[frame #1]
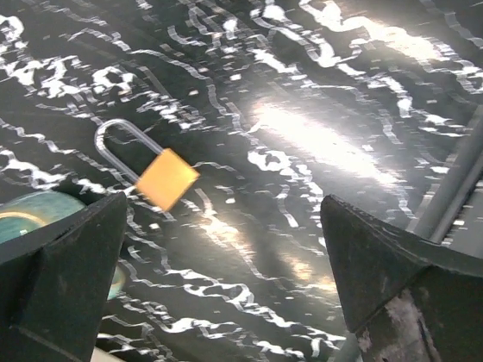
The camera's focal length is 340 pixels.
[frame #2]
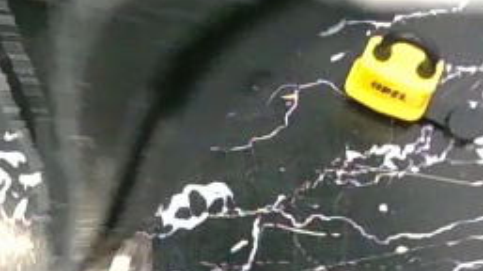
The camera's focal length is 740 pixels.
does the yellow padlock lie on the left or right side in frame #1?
left

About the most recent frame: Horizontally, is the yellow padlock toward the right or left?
right

